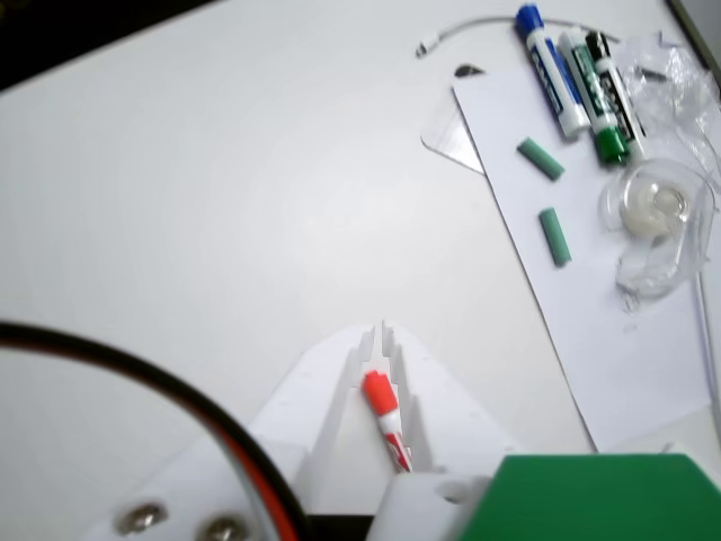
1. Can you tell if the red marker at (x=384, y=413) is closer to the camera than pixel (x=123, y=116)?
Yes
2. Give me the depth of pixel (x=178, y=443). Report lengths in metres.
About 0.250 metres from the camera.
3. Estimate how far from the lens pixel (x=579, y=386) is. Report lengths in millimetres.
Approximately 277 millimetres.
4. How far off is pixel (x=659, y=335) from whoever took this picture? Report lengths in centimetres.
Roughly 29.2 centimetres.
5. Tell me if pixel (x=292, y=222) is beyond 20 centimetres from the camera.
Yes
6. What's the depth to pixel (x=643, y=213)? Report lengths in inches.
That's 12.0 inches.
